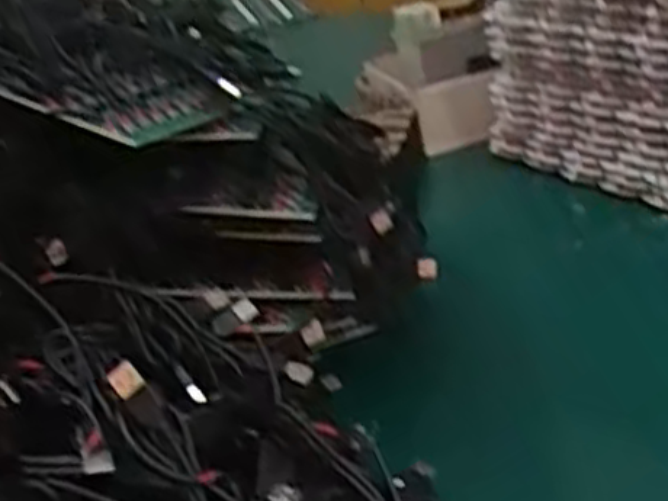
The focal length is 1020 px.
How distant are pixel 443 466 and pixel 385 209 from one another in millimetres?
196

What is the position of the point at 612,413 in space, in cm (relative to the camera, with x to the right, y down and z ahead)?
(20.7, 12.1, 75.1)

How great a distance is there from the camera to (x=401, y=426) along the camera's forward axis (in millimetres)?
710

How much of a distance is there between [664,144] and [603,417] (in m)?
0.230

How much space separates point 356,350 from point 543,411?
149 mm

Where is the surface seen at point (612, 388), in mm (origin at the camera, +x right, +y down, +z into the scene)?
(209, 104, 759)

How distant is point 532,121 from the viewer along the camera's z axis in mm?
923

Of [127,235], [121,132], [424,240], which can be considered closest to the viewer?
[121,132]

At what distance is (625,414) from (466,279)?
0.166 meters

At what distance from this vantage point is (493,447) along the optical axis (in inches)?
29.06

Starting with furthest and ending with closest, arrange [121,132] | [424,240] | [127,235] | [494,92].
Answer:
[494,92] → [424,240] → [127,235] → [121,132]

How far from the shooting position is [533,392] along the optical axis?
770 millimetres

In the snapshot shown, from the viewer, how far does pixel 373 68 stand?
44.41 inches

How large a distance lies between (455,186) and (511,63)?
14.1 cm

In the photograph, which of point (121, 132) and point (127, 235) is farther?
point (127, 235)

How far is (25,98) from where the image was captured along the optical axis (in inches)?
22.26

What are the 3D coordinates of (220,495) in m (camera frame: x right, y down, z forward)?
(-0.048, 0.104, 0.442)

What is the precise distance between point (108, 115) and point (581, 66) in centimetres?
44.3

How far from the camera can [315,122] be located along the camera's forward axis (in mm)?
652

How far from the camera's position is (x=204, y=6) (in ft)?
2.324

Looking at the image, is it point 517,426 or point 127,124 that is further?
point 517,426

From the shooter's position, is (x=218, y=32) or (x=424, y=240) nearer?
(x=218, y=32)

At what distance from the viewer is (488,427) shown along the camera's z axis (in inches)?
29.59
